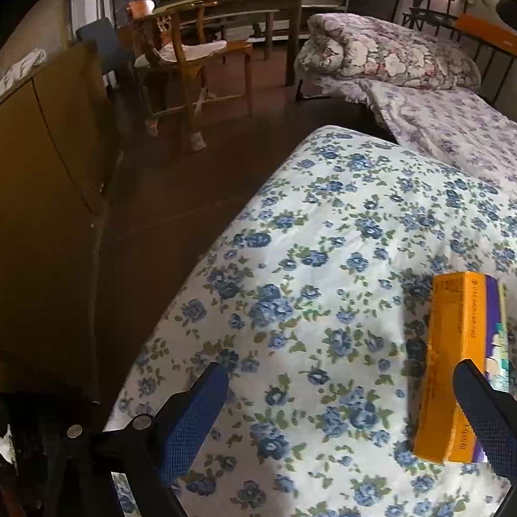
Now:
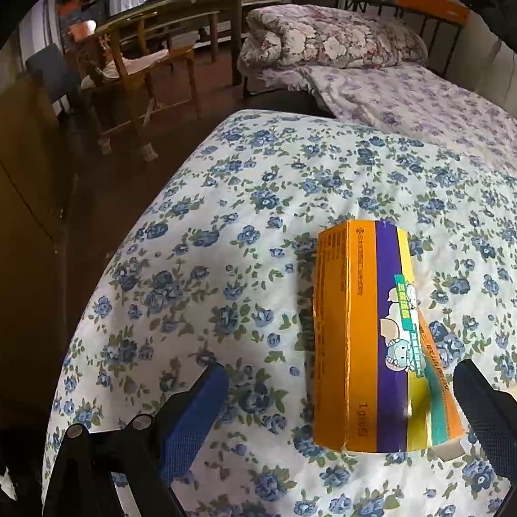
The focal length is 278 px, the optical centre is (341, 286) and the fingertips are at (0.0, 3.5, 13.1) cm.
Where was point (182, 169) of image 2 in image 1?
[277, 178]
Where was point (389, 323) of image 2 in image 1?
[492, 362]
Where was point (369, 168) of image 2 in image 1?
[456, 211]
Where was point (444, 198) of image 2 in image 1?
[514, 248]
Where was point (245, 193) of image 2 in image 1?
[349, 218]
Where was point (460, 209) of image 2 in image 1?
out of view
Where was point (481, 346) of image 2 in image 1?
out of view
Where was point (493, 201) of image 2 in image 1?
out of view
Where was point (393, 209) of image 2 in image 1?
[477, 254]
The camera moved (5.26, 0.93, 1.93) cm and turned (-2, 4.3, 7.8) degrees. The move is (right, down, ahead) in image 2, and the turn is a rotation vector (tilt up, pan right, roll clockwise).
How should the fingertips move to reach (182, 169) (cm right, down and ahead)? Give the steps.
Match in image 1: (277, 178)
Lens distortion: too large to triangulate
Depth by eye: about 19.1 cm
Right of the camera: about -13.4 cm
Down from the camera: about -9.8 cm
From the fingertips = (right, down, depth) - fingertips = (-13.4, -9.8, 19.1) - (0.0, 3.5, 13.1) = (-13.4, -13.3, 6.0) cm
Is that point where the fingertips would close? no
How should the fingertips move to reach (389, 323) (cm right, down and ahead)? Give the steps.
Match in image 1: (492, 362)
Lens distortion: too large to triangulate
Depth by eye: about 11.0 cm
Right of the camera = (x - centre x) * depth / focal length = (389 - 341) * 11.0 / 278 = 1.9 cm
Down from the camera = (y - centre y) * depth / focal length = (323 - 286) * 11.0 / 278 = 1.5 cm
From the fingertips = (right, down, depth) - fingertips = (1.9, 1.5, 11.0) - (0.0, 3.5, 13.1) = (1.9, -2.0, -2.1) cm
Is that point where the fingertips would close? no
